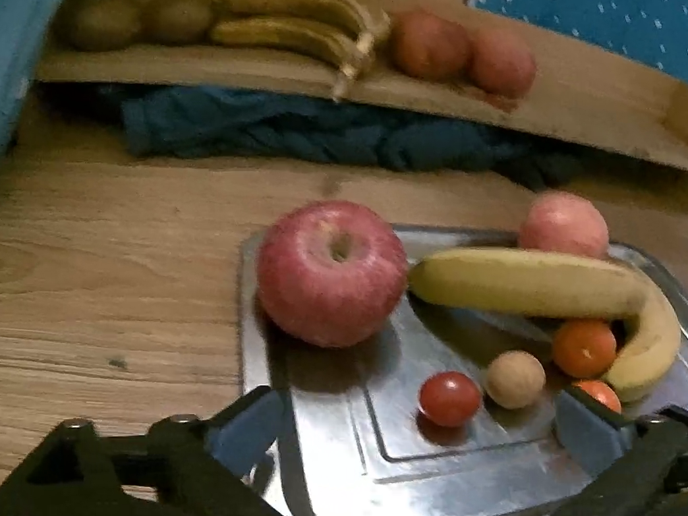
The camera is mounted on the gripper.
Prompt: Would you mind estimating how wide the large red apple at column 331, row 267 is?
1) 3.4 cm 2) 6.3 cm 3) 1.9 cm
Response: 2

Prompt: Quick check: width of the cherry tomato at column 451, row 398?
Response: 2.4 cm

